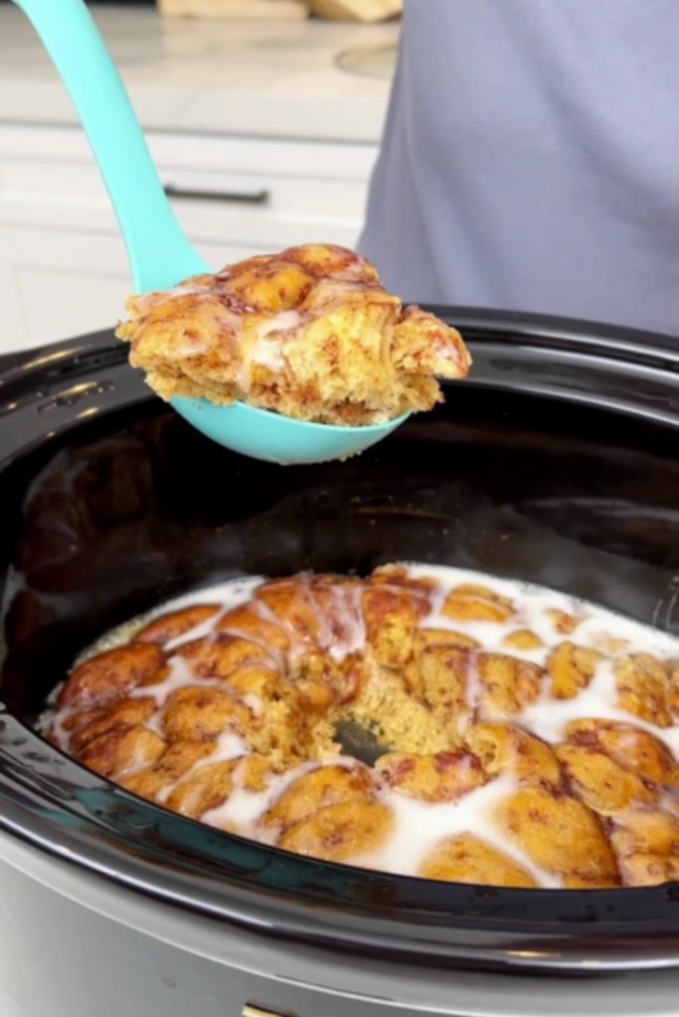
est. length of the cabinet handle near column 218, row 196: 0.14 meters
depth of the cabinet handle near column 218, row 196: 2.13 meters
